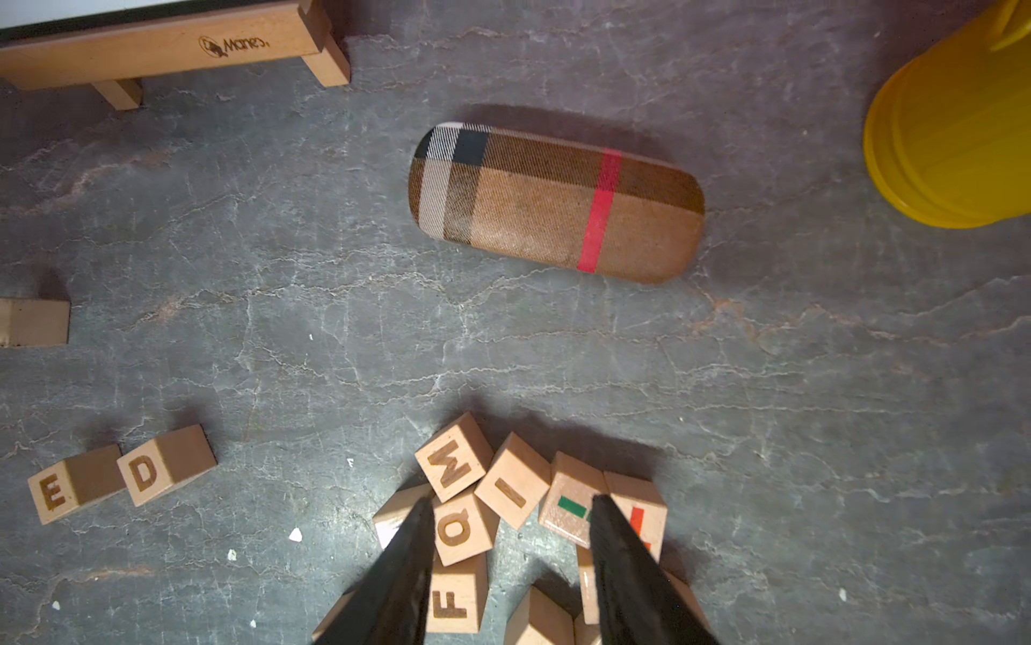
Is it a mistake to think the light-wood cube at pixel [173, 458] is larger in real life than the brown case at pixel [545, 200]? yes
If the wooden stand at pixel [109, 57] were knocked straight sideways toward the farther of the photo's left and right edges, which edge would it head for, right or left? right
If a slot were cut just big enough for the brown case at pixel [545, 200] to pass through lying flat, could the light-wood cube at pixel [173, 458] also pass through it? yes
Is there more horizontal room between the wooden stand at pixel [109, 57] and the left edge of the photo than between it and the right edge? no
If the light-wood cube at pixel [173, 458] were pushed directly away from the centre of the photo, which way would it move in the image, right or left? left
